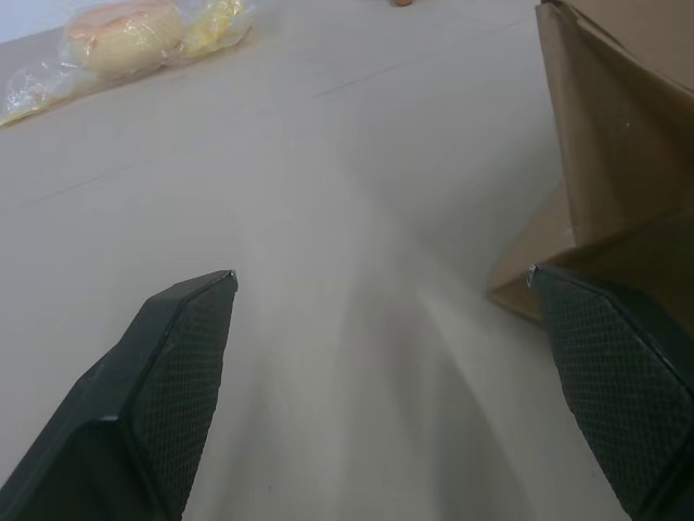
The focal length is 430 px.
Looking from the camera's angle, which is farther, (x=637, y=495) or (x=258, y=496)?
(x=258, y=496)

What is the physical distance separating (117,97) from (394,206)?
27.0cm

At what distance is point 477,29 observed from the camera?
316mm

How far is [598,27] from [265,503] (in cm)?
13.3

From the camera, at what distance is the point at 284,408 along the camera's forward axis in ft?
0.417

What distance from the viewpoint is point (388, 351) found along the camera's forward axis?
136 mm

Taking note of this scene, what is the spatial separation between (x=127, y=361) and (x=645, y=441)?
0.076m

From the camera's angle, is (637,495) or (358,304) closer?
(637,495)

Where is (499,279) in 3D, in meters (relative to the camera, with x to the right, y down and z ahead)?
(0.050, 0.007, 0.141)

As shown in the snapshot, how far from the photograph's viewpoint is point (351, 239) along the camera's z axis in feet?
0.579

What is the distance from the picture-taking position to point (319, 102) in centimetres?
27.4

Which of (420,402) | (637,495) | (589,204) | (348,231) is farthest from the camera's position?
(348,231)

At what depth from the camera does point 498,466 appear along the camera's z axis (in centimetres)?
10.6

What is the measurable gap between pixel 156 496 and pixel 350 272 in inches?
4.34

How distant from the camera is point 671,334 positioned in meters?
0.063

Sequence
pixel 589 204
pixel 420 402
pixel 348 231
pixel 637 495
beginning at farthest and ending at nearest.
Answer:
pixel 348 231 → pixel 420 402 → pixel 589 204 → pixel 637 495

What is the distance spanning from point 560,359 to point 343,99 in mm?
225

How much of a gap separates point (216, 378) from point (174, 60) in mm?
349

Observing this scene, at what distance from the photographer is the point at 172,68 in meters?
0.358

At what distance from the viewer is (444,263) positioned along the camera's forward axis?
15.9cm

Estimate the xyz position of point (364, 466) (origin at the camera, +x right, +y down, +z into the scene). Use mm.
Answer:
(5, 55, 112)

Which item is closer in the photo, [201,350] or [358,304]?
[201,350]

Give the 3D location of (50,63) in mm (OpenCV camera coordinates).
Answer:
(-241, -158, 346)
